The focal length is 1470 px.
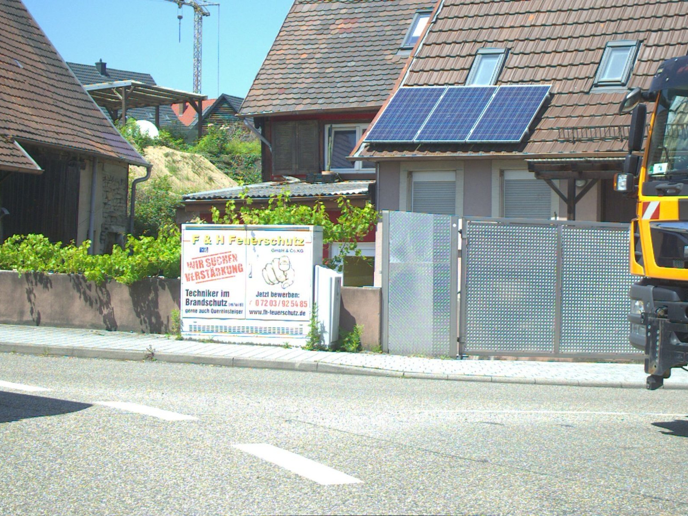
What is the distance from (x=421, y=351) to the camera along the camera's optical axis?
19479 mm

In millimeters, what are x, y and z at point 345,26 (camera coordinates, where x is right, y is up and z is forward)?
(37, 4973, 31792)

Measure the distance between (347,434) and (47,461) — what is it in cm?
246

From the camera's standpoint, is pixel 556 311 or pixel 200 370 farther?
pixel 556 311

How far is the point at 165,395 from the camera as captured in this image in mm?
13762

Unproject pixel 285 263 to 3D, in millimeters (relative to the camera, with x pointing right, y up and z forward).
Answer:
(-759, -69, 19169)

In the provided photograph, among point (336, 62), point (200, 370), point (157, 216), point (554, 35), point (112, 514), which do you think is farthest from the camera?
point (157, 216)

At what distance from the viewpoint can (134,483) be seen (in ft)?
28.3

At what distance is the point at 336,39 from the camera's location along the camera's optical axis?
104ft

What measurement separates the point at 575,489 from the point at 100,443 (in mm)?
3398

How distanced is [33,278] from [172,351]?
3626 millimetres

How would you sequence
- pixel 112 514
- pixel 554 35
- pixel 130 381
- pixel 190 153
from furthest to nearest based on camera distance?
pixel 190 153
pixel 554 35
pixel 130 381
pixel 112 514

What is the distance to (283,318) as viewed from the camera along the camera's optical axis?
19140mm

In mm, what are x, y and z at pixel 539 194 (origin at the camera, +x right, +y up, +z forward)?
(3295, 1067, 24728)

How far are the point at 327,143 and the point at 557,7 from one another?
19.9 feet

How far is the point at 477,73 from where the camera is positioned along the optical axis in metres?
26.6

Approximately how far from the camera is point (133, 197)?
1372 inches

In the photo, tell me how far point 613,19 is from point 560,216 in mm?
3941

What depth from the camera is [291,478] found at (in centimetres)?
871

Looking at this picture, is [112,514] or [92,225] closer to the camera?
[112,514]

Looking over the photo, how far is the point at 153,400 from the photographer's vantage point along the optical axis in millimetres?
13156

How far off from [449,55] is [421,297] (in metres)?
8.74

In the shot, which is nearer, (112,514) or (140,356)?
(112,514)
